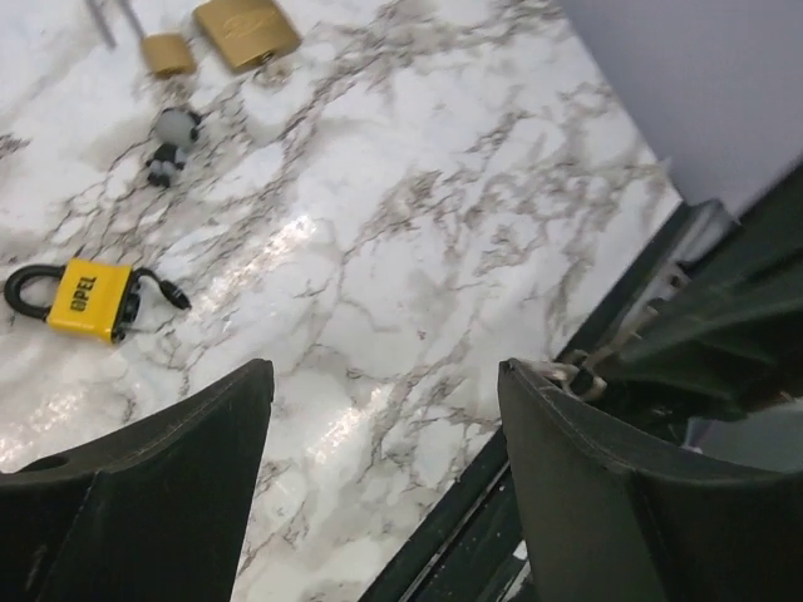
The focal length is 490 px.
With x right, y down, z forward as the camera axes, give the position of the small panda keychain relative to the gripper's fingertips in cm.
Answer:
(-14.7, -14.2, 18.0)
Compute the offset of the padlock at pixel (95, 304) from the fingertips (where they meet when closed) in the camera frame, x right, y down, z forward, in cm.
Answer:
(-17.3, -2.0, 13.3)
